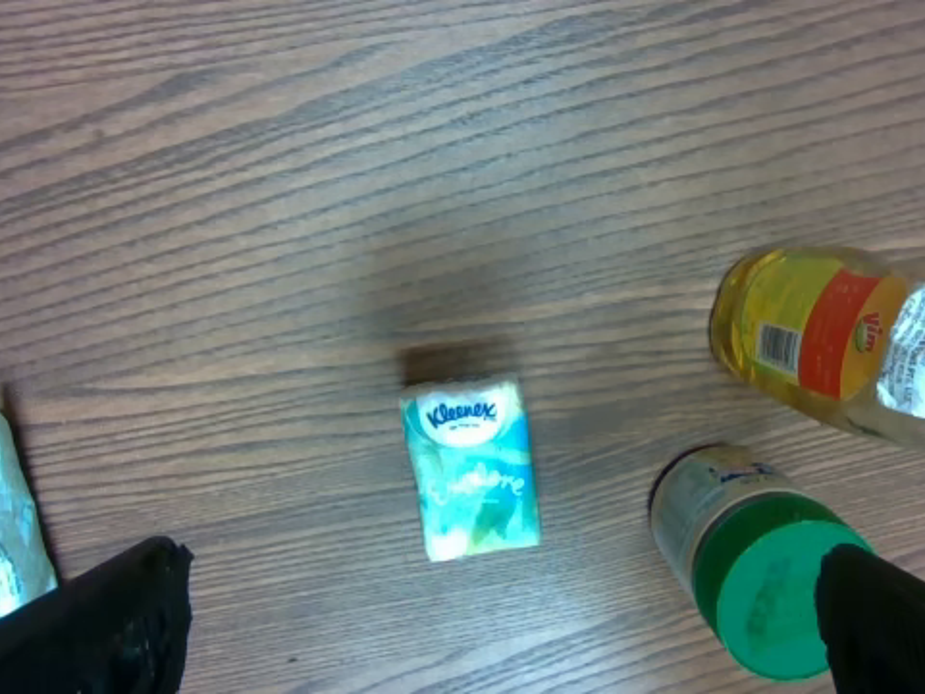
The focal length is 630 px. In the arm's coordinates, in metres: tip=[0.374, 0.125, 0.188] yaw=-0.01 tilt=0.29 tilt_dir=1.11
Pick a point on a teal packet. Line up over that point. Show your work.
Teal packet: pixel (467, 423)
Where the gripper would land: (465, 348)
Error right in the image ≈ -0.001 m
Error up in the image ≈ -0.027 m
Image right, in the arm's axes = (cos(yaw), sin(yaw)) = (cos(-0.01), sin(-0.01)) = (1.000, -0.010)
Image up, in the arm's axes = (-sin(yaw), cos(yaw)) = (0.010, 1.000)
Move = error right × image right + error up × image up = -0.001 × (1.000, -0.010) + (-0.027) × (0.010, 1.000) = (-0.001, -0.027) m
New position = tip + move = (0.374, 0.125) + (-0.001, -0.027) = (0.373, 0.098) m
Length of the move = √((-0.001)² + (-0.027)²) = 0.027 m
Already lined up (within 0.02 m)? 0.027 ≥ 0.02, so no
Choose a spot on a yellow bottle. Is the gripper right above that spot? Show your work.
Yellow bottle: pixel (916, 349)
Where the gripper would land: (465, 348)
Error right in the image ≈ 0.117 m
Error up in the image ≈ 0.021 m
Image right, in the arm's axes = (cos(yaw), sin(yaw)) = (cos(-0.01), sin(-0.01)) = (1.000, -0.010)
Image up, in the arm's axes = (-sin(yaw), cos(yaw)) = (0.010, 1.000)
Move = error right × image right + error up × image up = 0.117 × (1.000, -0.010) + 0.021 × (0.010, 1.000) = (0.117, 0.020) m
New position = tip + move = (0.374, 0.125) + (0.117, 0.020) = (0.491, 0.145) m
Length of the move = √(0.117² + 0.020²) = 0.119 m
Lined up (within 0.02 m)? 0.119 ≥ 0.02, so no
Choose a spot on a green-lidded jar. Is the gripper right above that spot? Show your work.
Green-lidded jar: pixel (744, 533)
Where the gripper would land: (465, 348)
Error right in the image ≈ 0.099 m
Error up in the image ≈ -0.056 m
Image right, in the arm's axes = (cos(yaw), sin(yaw)) = (cos(-0.01), sin(-0.01)) = (1.000, -0.010)
Image up, in the arm's axes = (-sin(yaw), cos(yaw)) = (0.010, 1.000)
Move = error right × image right + error up × image up = 0.099 × (1.000, -0.010) + (-0.056) × (0.010, 1.000) = (0.098, -0.057) m
New position = tip + move = (0.374, 0.125) + (0.098, -0.057) = (0.472, 0.068) m
Length of the move = √(0.098² + (-0.057)²) = 0.113 m
Lined up (within 0.02 m)? 0.113 ≥ 0.02, so no
